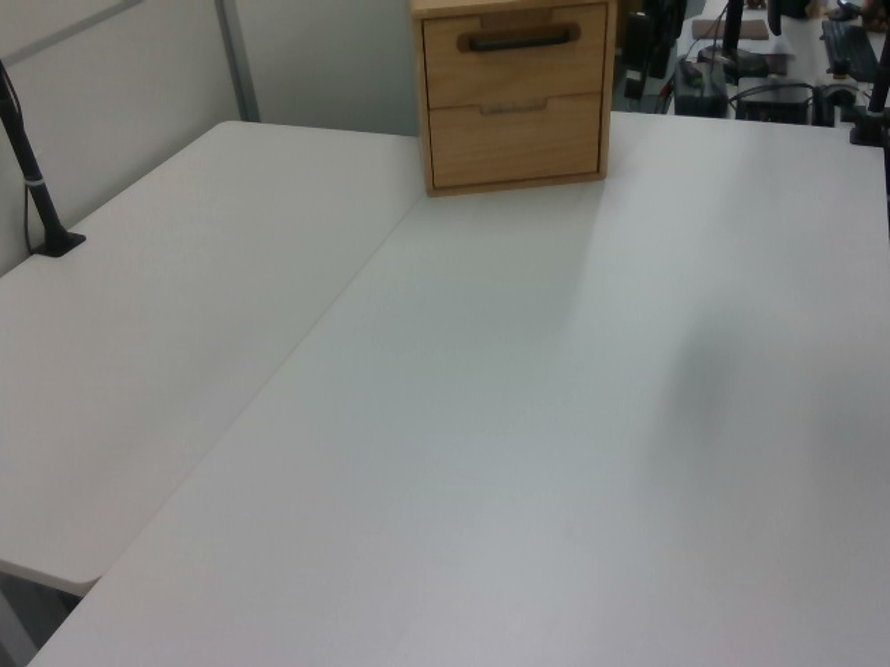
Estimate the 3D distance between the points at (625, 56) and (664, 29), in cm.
5.8
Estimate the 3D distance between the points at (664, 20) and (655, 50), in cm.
3.5
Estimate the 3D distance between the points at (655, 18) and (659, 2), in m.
0.02
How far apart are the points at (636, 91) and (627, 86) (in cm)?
1.1
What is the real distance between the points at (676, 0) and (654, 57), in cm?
8.0
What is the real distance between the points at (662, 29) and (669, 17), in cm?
1.6
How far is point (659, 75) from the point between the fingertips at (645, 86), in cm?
4.0
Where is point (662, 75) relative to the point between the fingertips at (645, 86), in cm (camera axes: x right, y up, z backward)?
2.7, 2.1, -2.2
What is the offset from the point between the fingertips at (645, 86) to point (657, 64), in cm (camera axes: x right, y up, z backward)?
1.9, 3.4, -1.9
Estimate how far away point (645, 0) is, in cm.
96.8
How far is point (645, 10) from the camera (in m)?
0.97
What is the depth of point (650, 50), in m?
0.99
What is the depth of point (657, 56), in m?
1.07
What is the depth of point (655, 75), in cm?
108.6
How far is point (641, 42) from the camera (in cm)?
96.2
